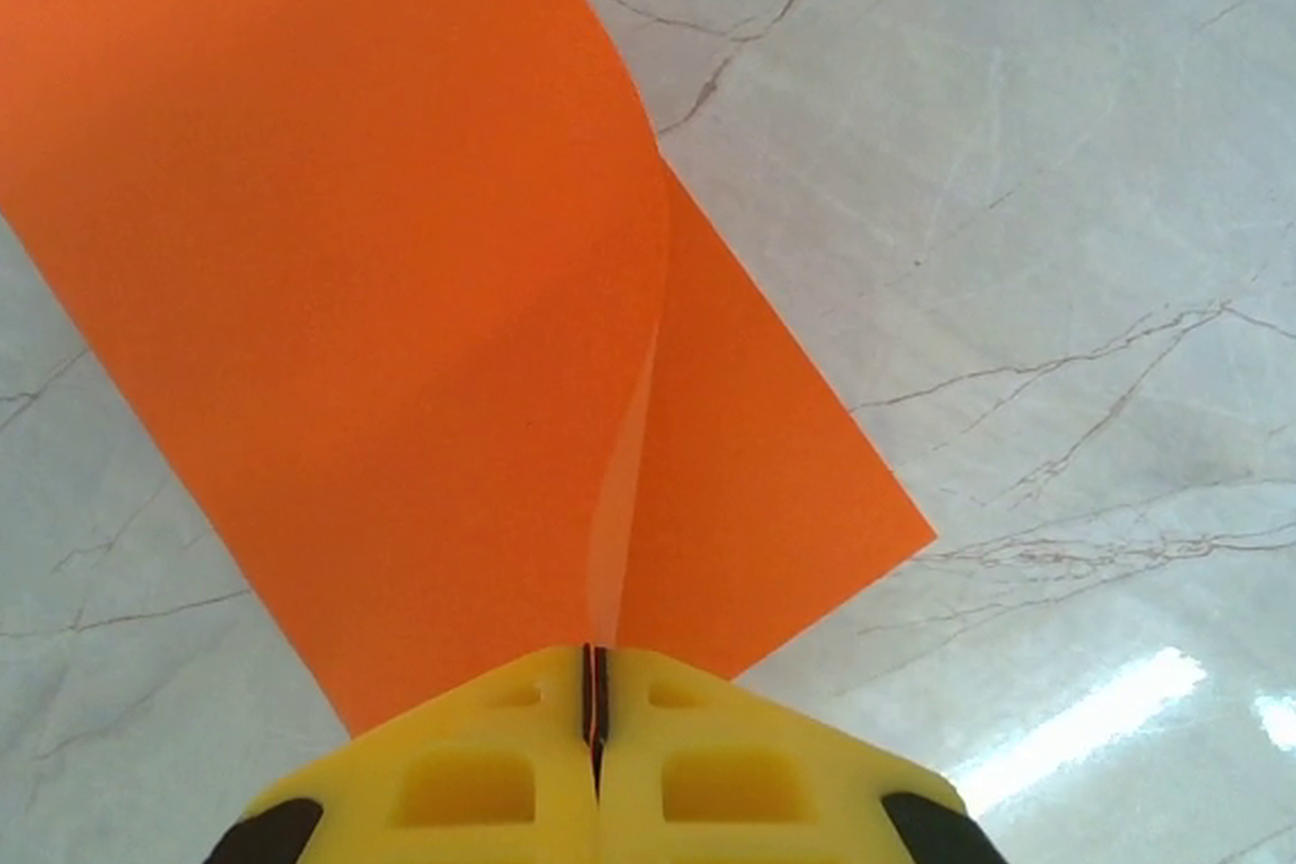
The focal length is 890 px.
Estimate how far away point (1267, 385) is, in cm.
13.7
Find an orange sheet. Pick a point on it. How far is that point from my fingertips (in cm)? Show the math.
Where the fingertips would meet: pixel (598, 701), depth ≈ 9.3 cm
Orange sheet: pixel (274, 78), depth ≈ 15.4 cm
Forward = object depth - fingertip depth = 15.4 - 9.3 = 6.1 cm
Right of the fingertips ≈ -5.6 cm
Down from the fingertips ≈ -8.5 cm
Straight-line distance = √(forward² + right² + down²) = √(6.1² + (-5.6)² + (-8.5)²) = 11.9 cm
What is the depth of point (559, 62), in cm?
15.1
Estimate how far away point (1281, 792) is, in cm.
13.1
